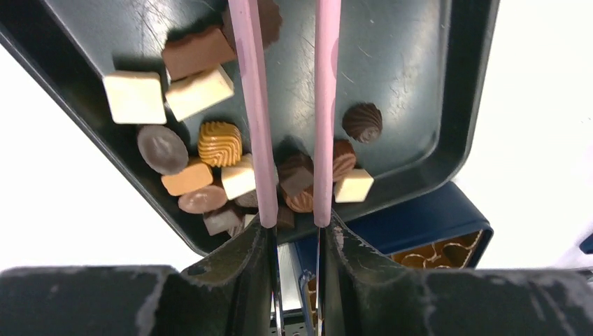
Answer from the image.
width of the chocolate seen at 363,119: 2.8 cm
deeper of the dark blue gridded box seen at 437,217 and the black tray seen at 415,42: The dark blue gridded box
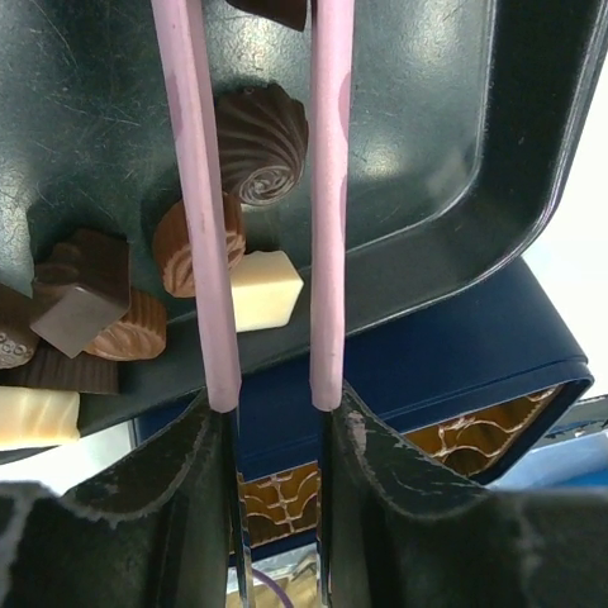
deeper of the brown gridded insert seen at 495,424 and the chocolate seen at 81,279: The brown gridded insert
